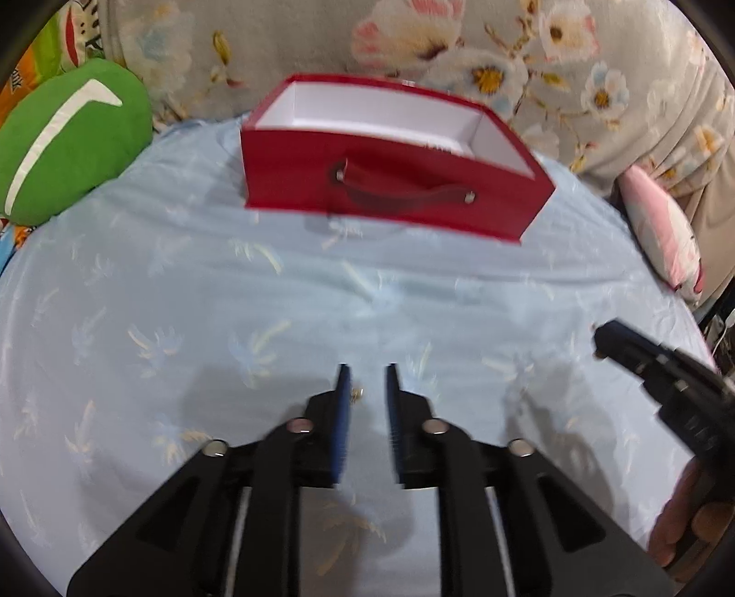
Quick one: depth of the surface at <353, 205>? It's roughly 272 millimeters from the lens.
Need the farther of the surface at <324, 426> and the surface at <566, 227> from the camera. Probably the surface at <566, 227>.
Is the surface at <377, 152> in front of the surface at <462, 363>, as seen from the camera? no
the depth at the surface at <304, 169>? 238 millimeters.
